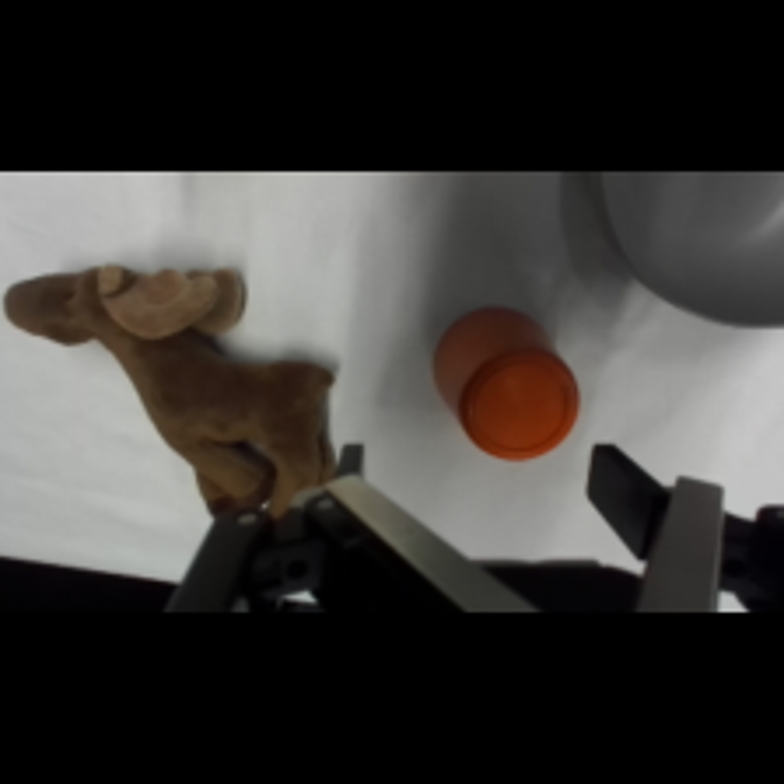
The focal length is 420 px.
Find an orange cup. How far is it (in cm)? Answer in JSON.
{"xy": [495, 369], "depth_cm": 20.7}
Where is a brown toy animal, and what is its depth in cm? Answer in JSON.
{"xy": [208, 407], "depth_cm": 24.3}
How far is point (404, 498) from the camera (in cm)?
31.1
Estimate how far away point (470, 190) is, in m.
0.250
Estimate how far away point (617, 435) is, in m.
0.289
